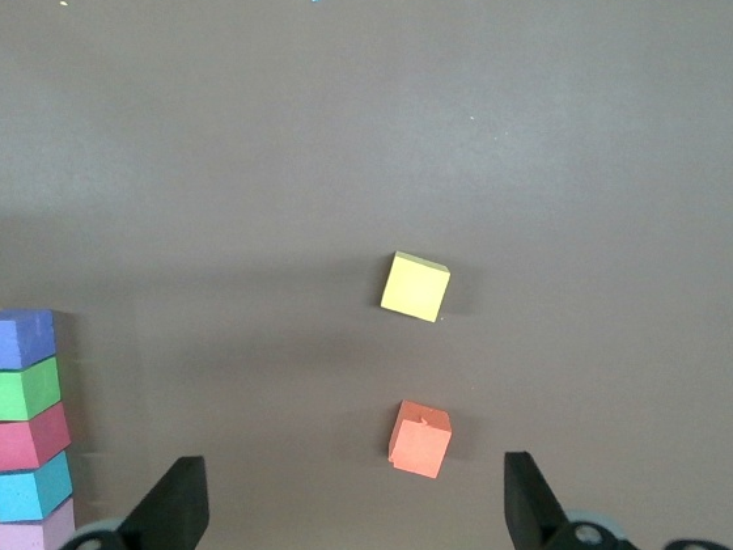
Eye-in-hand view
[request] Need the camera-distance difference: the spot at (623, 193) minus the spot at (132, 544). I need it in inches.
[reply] 18.2 inches
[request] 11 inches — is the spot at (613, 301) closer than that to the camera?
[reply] nope
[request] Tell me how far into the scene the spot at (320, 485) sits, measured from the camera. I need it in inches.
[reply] 26.1 inches
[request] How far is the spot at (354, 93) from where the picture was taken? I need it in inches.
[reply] 22.9 inches
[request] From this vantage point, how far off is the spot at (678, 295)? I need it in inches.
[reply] 23.3 inches
